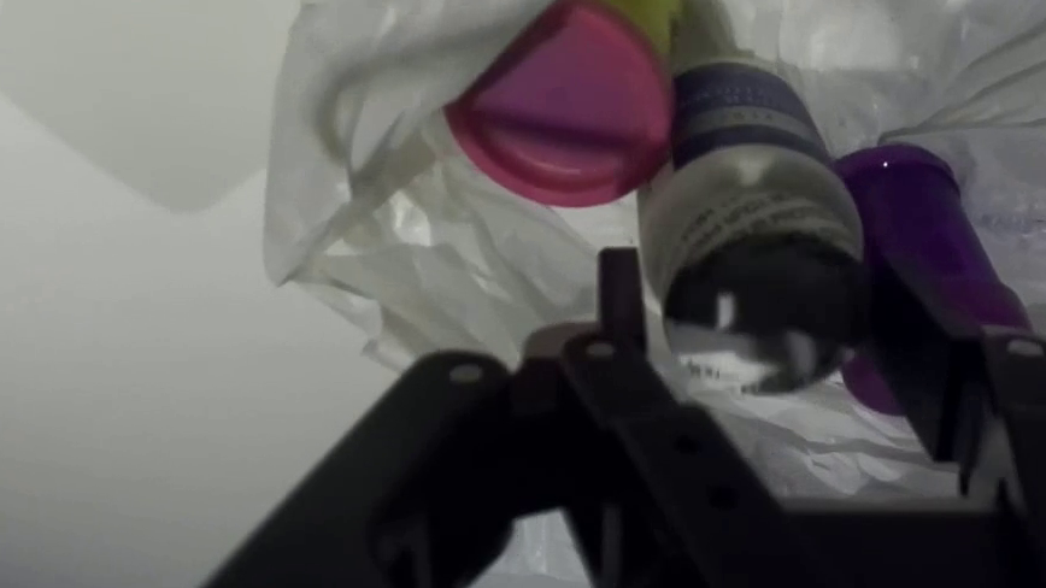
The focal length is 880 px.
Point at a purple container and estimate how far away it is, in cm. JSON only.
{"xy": [897, 176], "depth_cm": 23.3}
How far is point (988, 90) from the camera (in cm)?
22.7
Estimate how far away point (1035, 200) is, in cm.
24.1
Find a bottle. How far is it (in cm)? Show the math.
Position in the image: (746, 210)
Edges: (642, 237), (855, 208)
Size in pixels = sqrt((855 - 642)^2 + (237 - 208)^2) = 215 px
True size: about 4.5 cm
Distance = focal length * true size / size in pixels = 880 * 4.5 / 215 = 18.4 cm
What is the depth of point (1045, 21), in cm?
21.5
